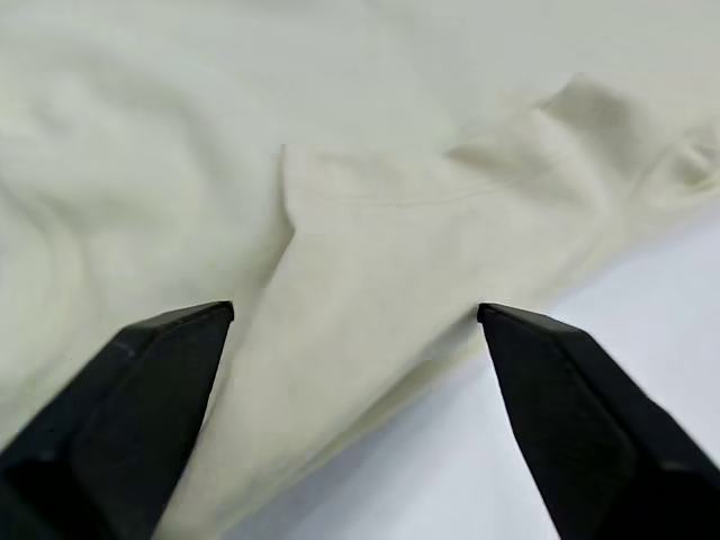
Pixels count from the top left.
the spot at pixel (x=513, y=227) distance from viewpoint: 115 mm
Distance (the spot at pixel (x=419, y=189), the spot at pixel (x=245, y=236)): 66 mm
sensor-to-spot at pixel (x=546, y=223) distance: 117 mm
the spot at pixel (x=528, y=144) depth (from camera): 122 mm
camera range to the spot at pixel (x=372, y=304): 103 mm
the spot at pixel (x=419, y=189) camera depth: 126 mm
